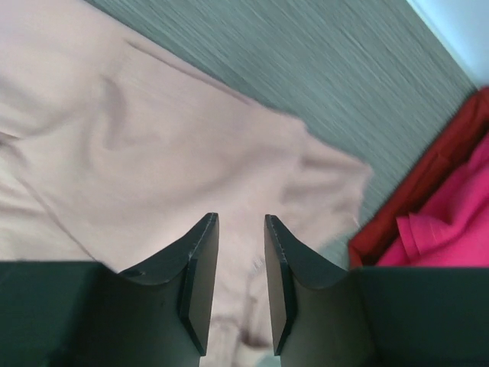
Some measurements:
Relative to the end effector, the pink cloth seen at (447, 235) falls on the right.
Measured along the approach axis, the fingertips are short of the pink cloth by 0.04 m.
